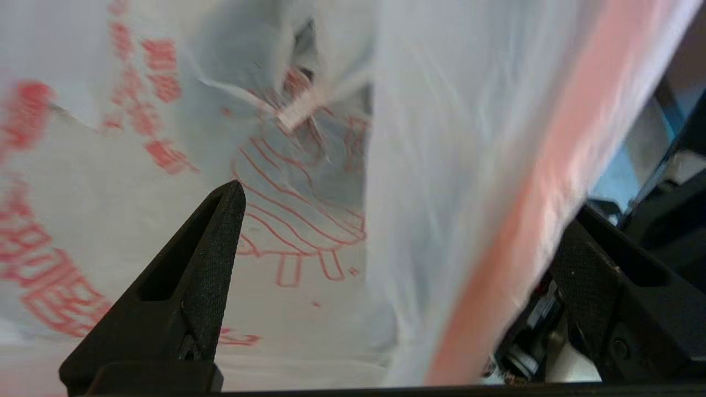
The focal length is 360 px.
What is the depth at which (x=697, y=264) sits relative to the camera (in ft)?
0.827

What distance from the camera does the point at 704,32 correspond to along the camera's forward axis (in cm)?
99.7

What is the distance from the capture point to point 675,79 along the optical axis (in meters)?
1.100

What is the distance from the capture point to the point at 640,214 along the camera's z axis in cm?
41.0

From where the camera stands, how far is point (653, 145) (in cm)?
111.8

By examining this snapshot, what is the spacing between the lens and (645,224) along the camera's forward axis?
38.2 cm

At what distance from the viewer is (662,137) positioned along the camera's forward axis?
44.89 inches
